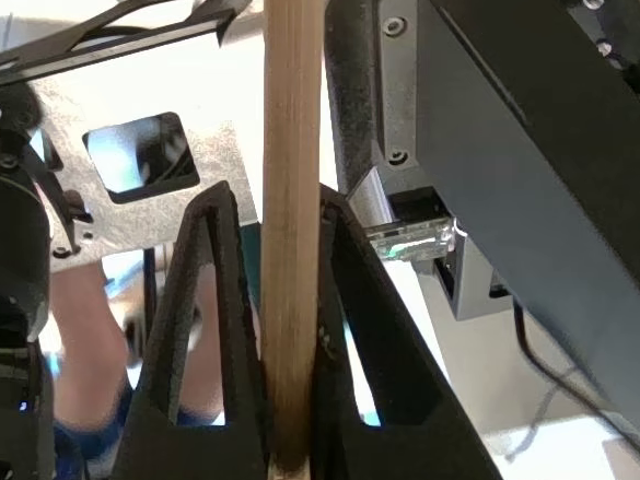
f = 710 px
* **the spot at [580, 34] depth:** 30.3 cm.
* **camera-to-spot at [139, 67] distance:** 33.9 cm.
* **deeper object, the spot at [34, 84] vs the spot at [633, 377]:** The spot at [34, 84].
* **the spot at [88, 131] observed depth:** 36.3 cm.
* **distance from camera to the spot at [524, 265]:** 31.9 cm.
* **viewer distance to the spot at [434, 255]:** 50.9 cm.
